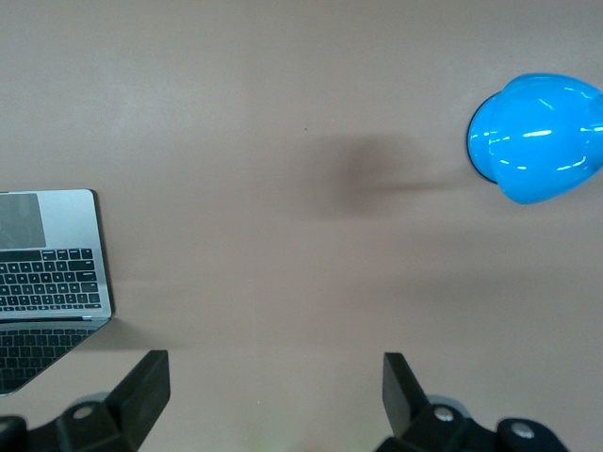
depth reading for the surface at [398, 197] (inches):
21.9
estimated depth of the surface at [220, 337] (inches):
23.8
range the surface at [398, 197] to the surface at [26, 246] (inches):
22.9
the surface at [17, 67] ↔ the surface at [249, 313] distance (inches):
19.5
spatial distance the surface at [220, 337] to the surface at [444, 214] (inches):
16.2
measured depth of the surface at [373, 165] (inches):
21.5
